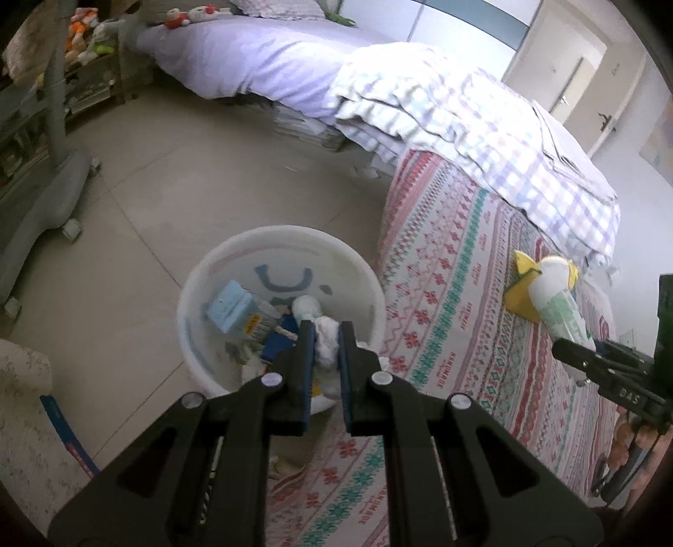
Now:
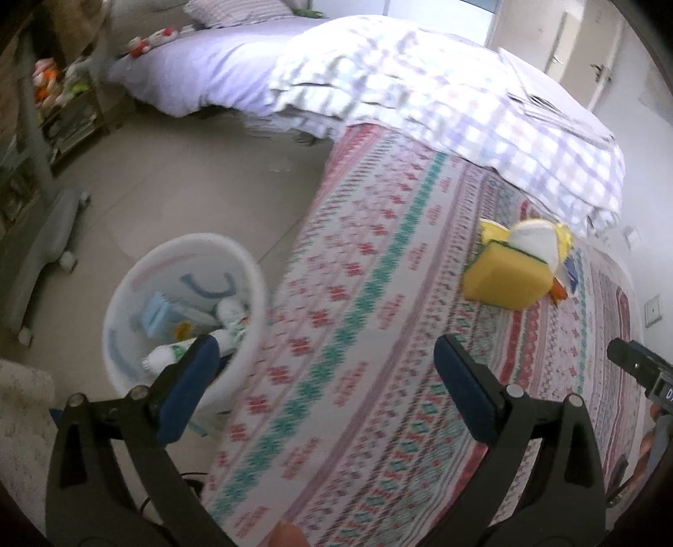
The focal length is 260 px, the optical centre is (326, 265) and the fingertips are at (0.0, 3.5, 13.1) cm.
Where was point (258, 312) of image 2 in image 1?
[382, 309]
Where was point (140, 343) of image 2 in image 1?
[209, 334]
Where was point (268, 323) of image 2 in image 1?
[386, 319]
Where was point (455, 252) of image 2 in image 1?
[498, 273]
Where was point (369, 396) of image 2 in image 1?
[457, 380]
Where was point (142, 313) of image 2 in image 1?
[212, 302]
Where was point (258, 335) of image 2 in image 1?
[383, 329]
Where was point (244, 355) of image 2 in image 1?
[376, 346]
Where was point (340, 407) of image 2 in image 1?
[441, 388]
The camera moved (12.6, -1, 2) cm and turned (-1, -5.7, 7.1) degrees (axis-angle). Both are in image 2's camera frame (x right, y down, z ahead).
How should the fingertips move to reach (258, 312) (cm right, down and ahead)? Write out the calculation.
Match in image 1: (382, 309)
Lens distortion: small
Corrected for the turn = (382, 309) rotated by (1, 5.7, -7.1) degrees = (414, 296)
Disparity in x = 414 - 258 = 156 px
Pixels from centre = 414 - 326 = 88 px
Depth = (focal length * move right - pixels from centre * move ahead) / disparity = (260 * 12.6 - 88 * 2) / 156 = (3276 - 176) / 156 = 3100 / 156 = 19.9 cm
Right of the camera ~ -5.4 cm
Down from the camera ~ 3.8 cm
From the fingertips = (right, down, depth) - fingertips = (-5.4, 3.8, 19.9) - (0.0, 3.5, 13.1) = (-5.4, 0.3, 6.8) cm
Between the fingers? no
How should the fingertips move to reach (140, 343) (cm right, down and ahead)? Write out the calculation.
Match in image 1: (209, 334)
Lens distortion: too large to triangulate
Depth by eye ~ 23.4 cm
Right of the camera ~ -21.5 cm
Down from the camera ~ 9.1 cm
From the fingertips = (right, down, depth) - fingertips = (-21.5, 9.1, 23.4) - (0.0, 3.5, 13.1) = (-21.5, 5.6, 10.3) cm
Between the fingers? no
